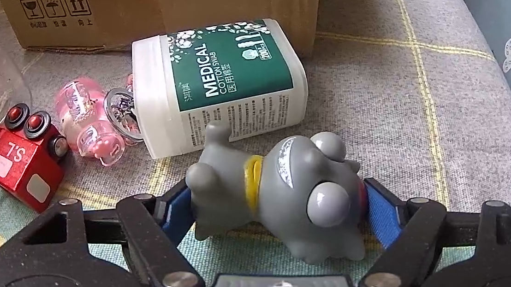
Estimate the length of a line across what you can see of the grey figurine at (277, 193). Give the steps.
Actual span ≈ 6.2 cm
Endpoints: (187, 185), (366, 202)
Apparent span = √((366 − 187)² + (202 − 185)²) = 180 px
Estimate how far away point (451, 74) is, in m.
0.225
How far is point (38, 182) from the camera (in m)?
0.140
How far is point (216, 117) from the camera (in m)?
0.155
